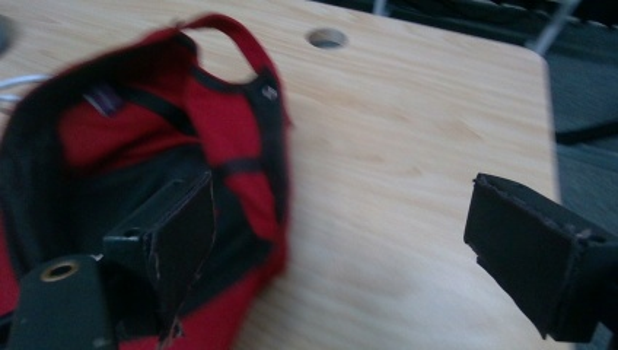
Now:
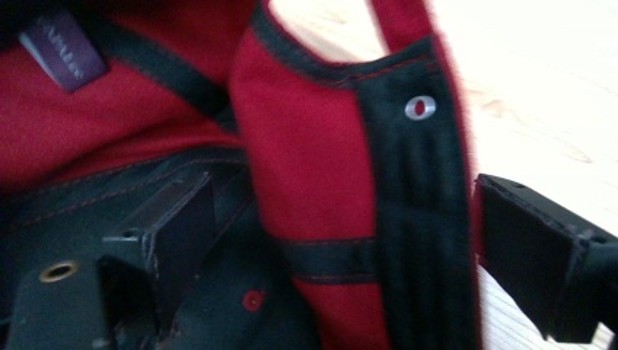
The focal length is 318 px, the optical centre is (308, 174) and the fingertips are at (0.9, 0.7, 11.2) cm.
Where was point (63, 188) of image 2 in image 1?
[103, 176]
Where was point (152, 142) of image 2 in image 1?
[151, 144]
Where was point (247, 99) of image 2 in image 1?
[194, 109]
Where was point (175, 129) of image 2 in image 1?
[162, 135]
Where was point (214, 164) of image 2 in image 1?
[187, 150]
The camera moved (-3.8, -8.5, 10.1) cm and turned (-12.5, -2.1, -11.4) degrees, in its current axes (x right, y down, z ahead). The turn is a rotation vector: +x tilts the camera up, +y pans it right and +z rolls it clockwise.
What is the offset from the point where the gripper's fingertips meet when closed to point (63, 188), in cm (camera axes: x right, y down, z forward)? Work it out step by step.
In image 1: (103, 176)
Lens distortion: small
With the camera's turn undone = (103, 176) rotated by (12.5, 2.1, 11.4) degrees = (123, 66)
Disparity in y = 66 - 188 = -122 px
Pixels from centre = 66 - 174 = -108 px
Depth = (focal length * move down - pixels from centre * move ahead) / disparity = (318 * (-8.5) - (-108) * 10.1) / (-122) = (-2703 - (-1090.8)) / (-122) = -1612.2 / (-122) = 13.2 cm
Right of the camera = (x - centre x) * depth / focal length = (63 - 308) * 13.2 / 318 = -10.2 cm
Down from the camera = (y - centre y) * depth / focal length = (188 - 174) * 13.2 / 318 = 0.6 cm
Offset = (right, down, depth) - fingertips = (-10.2, 0.6, 13.2) - (0.9, 0.7, 11.2) = (-11.1, -0.1, 2.0) cm
Between the fingers? no
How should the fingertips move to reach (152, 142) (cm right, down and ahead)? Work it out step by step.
In image 1: (151, 144)
Lens distortion: small
With the camera's turn undone = (151, 144) rotated by (12.5, 2.1, 11.4) degrees = (173, 42)
Disparity in y = 42 - 142 = -100 px
Pixels from centre = 42 - 174 = -132 px
Depth = (focal length * move down - pixels from centre * move ahead) / disparity = (318 * (-8.5) - (-132) * 10.1) / (-100) = (-2703 - (-1333.2)) / (-100) = -1369.8 / (-100) = 13.7 cm
Right of the camera = (x - centre x) * depth / focal length = (152 - 308) * 13.7 / 318 = -6.7 cm
Down from the camera = (y - centre y) * depth / focal length = (142 - 174) * 13.7 / 318 = -1.4 cm
Offset = (right, down, depth) - fingertips = (-6.7, -1.4, 13.7) - (0.9, 0.7, 11.2) = (-7.6, -2.1, 2.5) cm
Between the fingers? no
